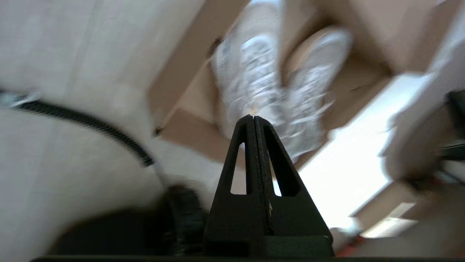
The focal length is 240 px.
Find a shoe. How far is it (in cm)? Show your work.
Pixel: (244, 63)
Edge pixels: (211, 69), (278, 69)
Size in pixels = 278 - 211 = 67 px
Actual size ≈ 11.6 cm
Distance from the camera = focal length * actual size / size in pixels = 240 * 11.6 / 67 = 41.6 cm
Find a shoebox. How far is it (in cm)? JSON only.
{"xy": [397, 27], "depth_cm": 40.3}
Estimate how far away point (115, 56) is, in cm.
39.3
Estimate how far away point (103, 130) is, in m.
0.436
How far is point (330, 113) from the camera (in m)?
0.519
